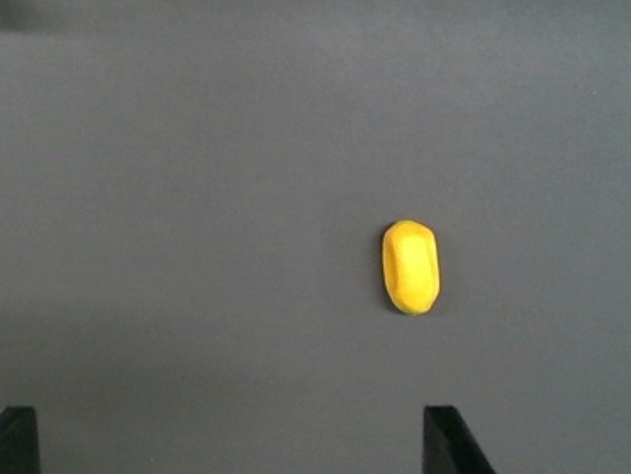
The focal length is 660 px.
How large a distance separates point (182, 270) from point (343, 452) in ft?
0.758

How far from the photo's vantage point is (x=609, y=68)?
0.593 metres

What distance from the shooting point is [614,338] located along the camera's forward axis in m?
0.635

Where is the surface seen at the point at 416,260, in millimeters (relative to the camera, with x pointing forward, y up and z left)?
(564, -19, -84)

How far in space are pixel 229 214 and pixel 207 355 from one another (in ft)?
0.441

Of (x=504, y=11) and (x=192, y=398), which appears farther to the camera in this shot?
(x=192, y=398)

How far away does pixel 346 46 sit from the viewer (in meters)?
0.574

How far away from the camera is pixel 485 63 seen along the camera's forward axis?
58.5cm

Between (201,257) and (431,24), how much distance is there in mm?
294

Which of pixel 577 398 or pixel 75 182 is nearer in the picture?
pixel 75 182

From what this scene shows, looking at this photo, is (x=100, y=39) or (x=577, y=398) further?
(x=577, y=398)

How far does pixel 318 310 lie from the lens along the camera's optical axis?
0.612 metres

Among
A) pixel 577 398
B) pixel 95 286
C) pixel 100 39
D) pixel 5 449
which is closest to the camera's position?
pixel 5 449

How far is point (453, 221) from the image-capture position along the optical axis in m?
0.607

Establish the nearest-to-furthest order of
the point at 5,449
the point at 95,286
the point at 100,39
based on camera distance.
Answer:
1. the point at 5,449
2. the point at 100,39
3. the point at 95,286

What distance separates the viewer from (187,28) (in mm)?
562

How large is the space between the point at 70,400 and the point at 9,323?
92 millimetres

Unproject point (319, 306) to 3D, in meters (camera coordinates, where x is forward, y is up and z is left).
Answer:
(0.612, -0.064, -0.003)

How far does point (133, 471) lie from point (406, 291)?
31.4 centimetres

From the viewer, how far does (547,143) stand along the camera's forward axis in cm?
60.1

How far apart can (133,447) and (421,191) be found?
363mm

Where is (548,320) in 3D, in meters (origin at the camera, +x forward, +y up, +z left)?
(0.628, -0.076, -0.214)

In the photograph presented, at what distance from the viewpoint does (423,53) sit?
58.0 cm
